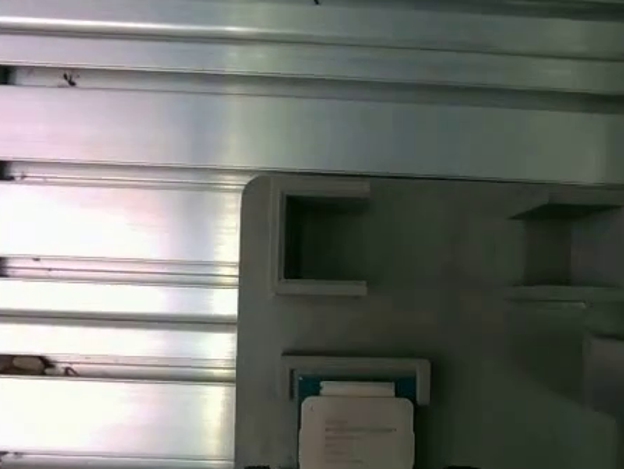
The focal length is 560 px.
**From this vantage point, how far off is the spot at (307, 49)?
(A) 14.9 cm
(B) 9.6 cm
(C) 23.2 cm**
C

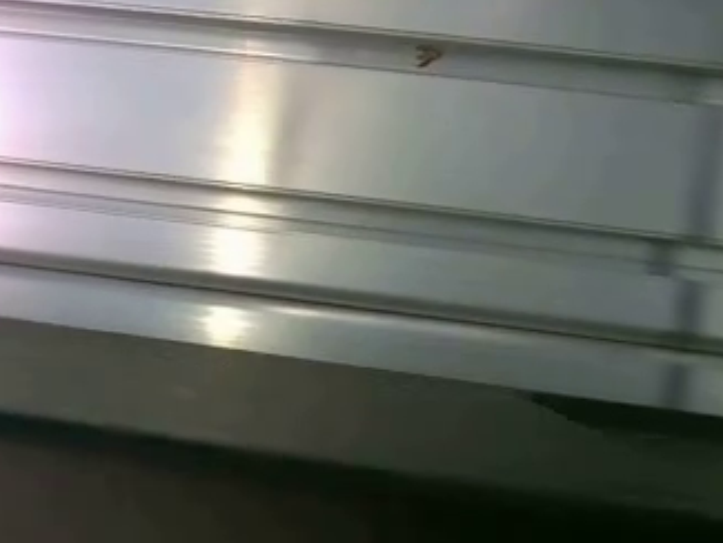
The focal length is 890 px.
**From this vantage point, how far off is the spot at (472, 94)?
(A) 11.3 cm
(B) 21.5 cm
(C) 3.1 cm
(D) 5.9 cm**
B

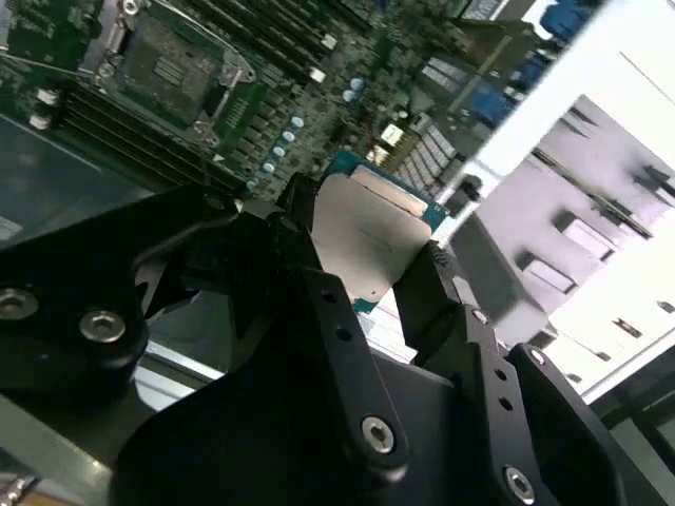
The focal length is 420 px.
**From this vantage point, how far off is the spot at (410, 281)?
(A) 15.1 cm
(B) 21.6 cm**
A

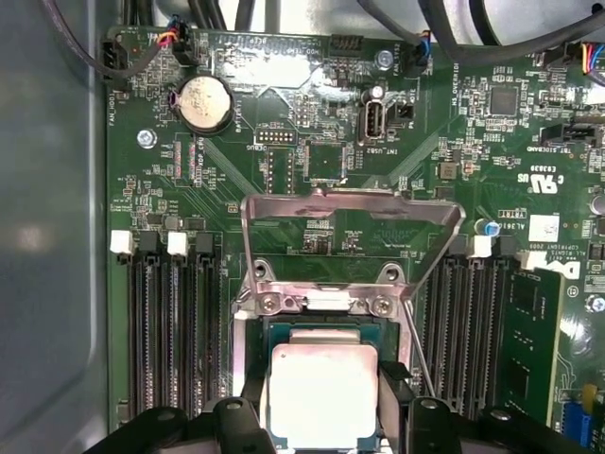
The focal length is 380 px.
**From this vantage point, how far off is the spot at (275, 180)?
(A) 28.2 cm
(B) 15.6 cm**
B

